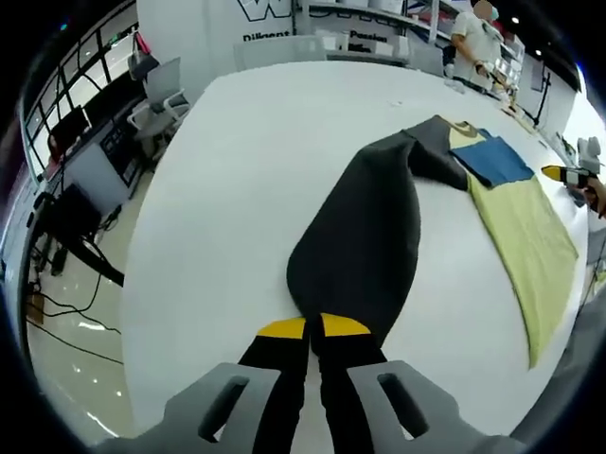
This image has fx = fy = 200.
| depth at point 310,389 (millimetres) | 102 |
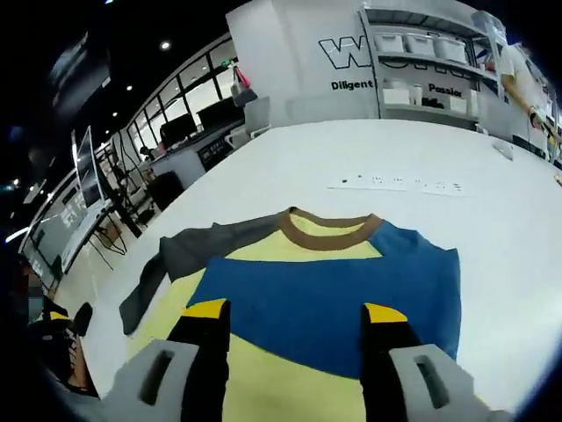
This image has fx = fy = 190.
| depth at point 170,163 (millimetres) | 1896 |
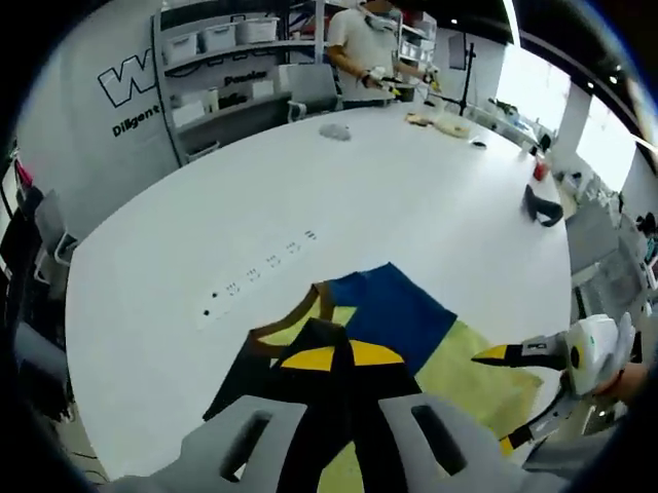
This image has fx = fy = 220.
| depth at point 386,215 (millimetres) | 440 |
